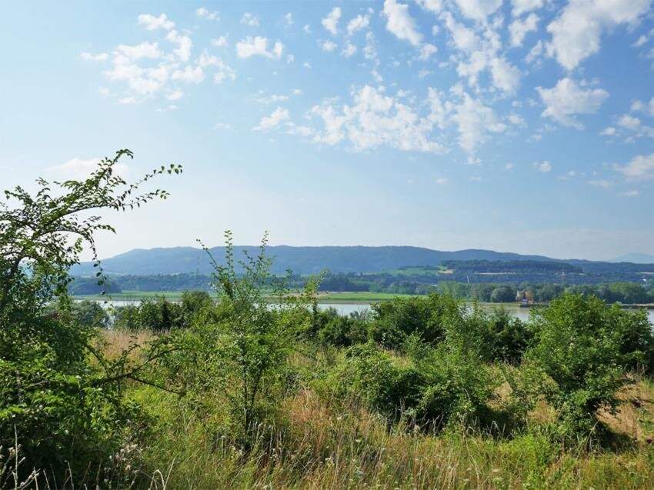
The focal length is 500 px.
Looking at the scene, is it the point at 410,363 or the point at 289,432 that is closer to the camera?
the point at 289,432

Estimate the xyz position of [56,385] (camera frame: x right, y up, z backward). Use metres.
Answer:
(-1.49, -0.77, -2.78)

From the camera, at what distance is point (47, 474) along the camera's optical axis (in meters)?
2.83

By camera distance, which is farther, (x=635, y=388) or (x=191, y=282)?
(x=191, y=282)

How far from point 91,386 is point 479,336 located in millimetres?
10460

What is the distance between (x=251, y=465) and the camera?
4.18 m

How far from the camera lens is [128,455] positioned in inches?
122

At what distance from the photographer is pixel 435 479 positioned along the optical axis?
409 centimetres

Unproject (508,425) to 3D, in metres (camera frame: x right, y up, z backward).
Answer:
(2.58, -2.57, -7.15)

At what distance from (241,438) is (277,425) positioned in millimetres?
424

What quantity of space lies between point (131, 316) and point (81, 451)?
12552 mm

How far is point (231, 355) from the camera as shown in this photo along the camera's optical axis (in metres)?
4.99

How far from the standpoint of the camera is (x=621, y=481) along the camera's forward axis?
4.94 meters

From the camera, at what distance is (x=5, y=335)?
3.08 meters

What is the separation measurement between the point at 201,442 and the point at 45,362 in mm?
1858

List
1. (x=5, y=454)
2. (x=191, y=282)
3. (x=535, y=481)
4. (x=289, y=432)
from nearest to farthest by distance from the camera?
(x=5, y=454) < (x=535, y=481) < (x=289, y=432) < (x=191, y=282)

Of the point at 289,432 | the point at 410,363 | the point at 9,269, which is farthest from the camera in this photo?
the point at 410,363

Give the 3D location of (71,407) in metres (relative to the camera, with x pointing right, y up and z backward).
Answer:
(-1.30, -0.83, -2.57)

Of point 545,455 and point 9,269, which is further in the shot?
point 545,455

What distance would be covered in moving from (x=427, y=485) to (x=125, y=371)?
101 inches

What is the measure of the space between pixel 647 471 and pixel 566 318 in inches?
188

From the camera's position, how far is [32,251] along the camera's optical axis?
3.04 meters

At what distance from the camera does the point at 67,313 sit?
3586mm
